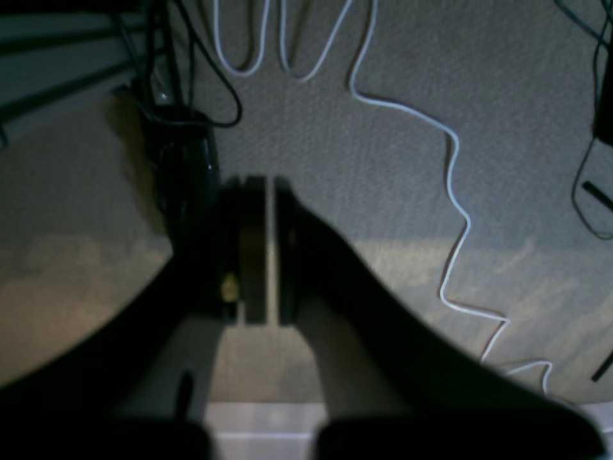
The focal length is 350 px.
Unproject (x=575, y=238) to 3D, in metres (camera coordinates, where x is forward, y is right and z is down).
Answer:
(0.850, 0.597, 0.020)

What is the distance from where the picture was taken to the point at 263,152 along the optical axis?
2.104 ft

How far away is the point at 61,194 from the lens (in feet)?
2.078

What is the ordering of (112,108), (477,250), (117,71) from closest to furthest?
1. (117,71)
2. (112,108)
3. (477,250)

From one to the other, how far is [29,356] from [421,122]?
42.57 inches

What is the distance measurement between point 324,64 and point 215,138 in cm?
22.2

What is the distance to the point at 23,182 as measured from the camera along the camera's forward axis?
611 mm

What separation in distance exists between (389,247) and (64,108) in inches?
26.56

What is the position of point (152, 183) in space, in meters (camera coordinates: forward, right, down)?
(0.646, -0.298, -0.090)

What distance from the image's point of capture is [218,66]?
556mm

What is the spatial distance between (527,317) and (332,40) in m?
0.847

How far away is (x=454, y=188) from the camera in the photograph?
0.739 m

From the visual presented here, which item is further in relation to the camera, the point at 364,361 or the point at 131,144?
the point at 131,144

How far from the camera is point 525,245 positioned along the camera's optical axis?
0.843 meters

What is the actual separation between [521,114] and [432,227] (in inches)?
10.11

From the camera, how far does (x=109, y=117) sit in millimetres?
574

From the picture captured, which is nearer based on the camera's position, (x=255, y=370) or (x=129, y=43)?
(x=129, y=43)

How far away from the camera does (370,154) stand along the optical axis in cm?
67.5

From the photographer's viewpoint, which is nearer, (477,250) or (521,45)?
(521,45)

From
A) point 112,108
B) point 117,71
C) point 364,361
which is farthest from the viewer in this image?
point 112,108

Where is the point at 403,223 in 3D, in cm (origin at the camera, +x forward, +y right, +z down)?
(76.7, 20.2, -1.4)

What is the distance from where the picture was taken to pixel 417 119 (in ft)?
2.146

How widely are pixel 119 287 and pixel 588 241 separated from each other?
3.511ft
